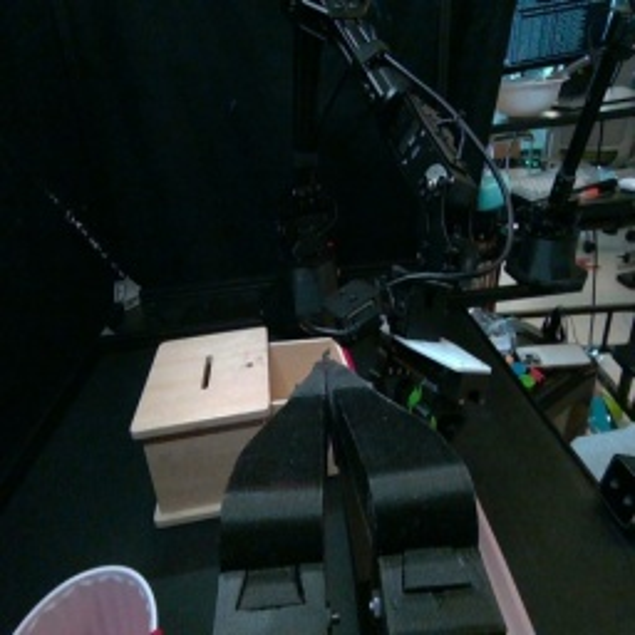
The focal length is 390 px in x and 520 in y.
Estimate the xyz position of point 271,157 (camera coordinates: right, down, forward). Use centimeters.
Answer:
(-11.2, -29.1, 92.5)

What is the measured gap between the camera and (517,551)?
1.347 feet

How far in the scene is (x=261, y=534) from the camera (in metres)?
0.070

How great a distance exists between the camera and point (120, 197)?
920 mm

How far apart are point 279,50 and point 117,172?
1.405 feet

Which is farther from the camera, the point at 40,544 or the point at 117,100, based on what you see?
the point at 117,100

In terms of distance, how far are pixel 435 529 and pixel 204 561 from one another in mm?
426

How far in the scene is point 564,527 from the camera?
0.429 meters

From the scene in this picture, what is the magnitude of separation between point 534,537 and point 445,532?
1.430 feet

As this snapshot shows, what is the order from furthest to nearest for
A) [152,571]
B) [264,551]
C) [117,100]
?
[117,100] > [152,571] > [264,551]

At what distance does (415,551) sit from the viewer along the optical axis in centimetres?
7.2

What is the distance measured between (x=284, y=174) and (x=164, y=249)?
331 mm

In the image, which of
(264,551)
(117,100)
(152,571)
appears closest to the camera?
(264,551)

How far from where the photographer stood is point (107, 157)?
0.890m

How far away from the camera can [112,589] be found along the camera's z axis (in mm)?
311

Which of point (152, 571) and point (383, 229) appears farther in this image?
point (383, 229)

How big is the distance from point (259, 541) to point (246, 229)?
0.944 m

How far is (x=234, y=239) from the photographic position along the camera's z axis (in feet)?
3.220

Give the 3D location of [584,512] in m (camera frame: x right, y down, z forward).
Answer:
(0.304, 0.165, 0.440)

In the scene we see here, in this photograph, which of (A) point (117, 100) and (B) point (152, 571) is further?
(A) point (117, 100)

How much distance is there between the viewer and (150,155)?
2.947ft

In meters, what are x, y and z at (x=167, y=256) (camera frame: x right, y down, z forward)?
(-0.382, -0.121, 0.980)

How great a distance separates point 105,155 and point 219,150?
0.850 feet
